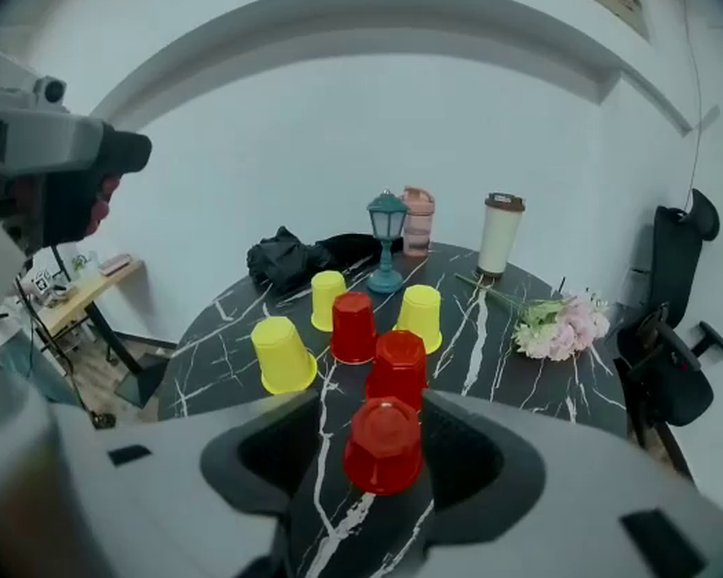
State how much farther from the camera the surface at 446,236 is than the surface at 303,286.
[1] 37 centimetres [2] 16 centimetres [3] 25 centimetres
[3]
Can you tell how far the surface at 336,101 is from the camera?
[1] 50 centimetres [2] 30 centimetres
[1]
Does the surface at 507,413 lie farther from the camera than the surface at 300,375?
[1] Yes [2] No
[2]
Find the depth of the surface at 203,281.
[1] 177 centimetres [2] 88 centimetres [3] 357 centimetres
[2]
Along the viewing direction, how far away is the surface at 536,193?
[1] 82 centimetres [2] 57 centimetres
[2]
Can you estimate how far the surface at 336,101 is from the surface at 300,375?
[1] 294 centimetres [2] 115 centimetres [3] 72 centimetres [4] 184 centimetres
[3]
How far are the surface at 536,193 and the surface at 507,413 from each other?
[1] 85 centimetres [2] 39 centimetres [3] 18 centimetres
[1]
